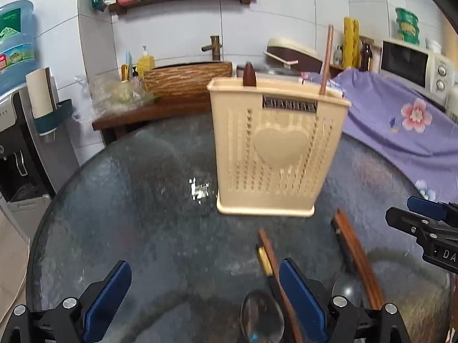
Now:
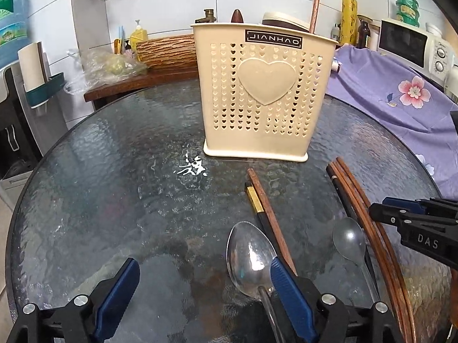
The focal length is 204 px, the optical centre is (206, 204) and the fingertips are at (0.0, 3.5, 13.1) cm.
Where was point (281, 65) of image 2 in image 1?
[295, 132]
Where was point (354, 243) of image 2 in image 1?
[351, 297]
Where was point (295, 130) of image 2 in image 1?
[304, 189]
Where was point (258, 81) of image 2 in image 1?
[272, 147]
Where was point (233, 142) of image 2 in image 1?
[245, 201]
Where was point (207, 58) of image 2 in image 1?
[223, 123]
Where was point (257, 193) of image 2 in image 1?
[267, 254]
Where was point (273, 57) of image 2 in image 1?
[288, 123]
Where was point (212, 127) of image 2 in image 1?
[225, 188]
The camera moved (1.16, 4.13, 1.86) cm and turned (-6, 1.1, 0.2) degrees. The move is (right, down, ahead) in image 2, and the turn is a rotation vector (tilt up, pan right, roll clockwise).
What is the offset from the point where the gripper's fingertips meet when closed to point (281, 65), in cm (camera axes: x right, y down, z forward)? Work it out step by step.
Match in image 1: (295, 132)
Lens distortion: too large to triangulate
Depth ~ 14.8 cm
Right of the camera ~ 7.1 cm
Down from the camera ~ -13.0 cm
Offset = (right, down, depth) - fingertips = (7.1, -13.0, 14.8) - (0.0, 3.5, 13.1) = (7.1, -16.5, 1.7) cm
Would the fingertips close on that exact spot? no
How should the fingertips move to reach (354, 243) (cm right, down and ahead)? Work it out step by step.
Match in image 1: (351, 297)
Lens distortion: too large to triangulate
Depth ~ 14.0 cm
Right of the camera ~ 13.0 cm
Down from the camera ~ 3.4 cm
Offset = (right, down, depth) - fingertips = (13.0, 3.4, 14.0) - (0.0, 3.5, 13.1) = (13.0, -0.1, 0.9) cm
Would the fingertips close on that exact spot? no
